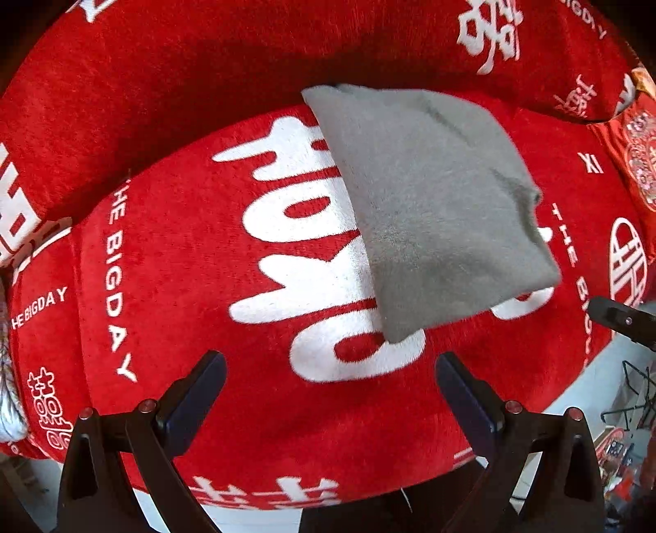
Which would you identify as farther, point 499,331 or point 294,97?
point 294,97

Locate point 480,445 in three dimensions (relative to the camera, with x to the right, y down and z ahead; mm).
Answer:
(52, 57, 62)

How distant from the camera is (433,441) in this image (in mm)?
209

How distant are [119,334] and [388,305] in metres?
0.299

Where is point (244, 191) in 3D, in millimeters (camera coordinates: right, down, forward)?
(-92, -94, 249)

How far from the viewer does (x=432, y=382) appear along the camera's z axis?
213mm

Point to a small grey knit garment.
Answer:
[431, 205]

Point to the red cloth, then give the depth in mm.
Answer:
(185,267), 233 mm

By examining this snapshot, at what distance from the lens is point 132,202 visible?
257 mm

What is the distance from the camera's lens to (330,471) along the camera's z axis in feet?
0.677

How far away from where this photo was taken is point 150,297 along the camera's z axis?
227 mm

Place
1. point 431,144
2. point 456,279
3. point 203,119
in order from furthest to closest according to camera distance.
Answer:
point 203,119
point 431,144
point 456,279

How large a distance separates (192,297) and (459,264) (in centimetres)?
24.5

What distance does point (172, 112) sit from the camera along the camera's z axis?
0.665 feet

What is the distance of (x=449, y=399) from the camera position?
3.67 inches

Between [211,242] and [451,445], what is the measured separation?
33.9 cm

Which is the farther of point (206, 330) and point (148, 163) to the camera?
point (148, 163)

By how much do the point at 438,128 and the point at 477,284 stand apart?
0.170 meters

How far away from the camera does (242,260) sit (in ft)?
0.762
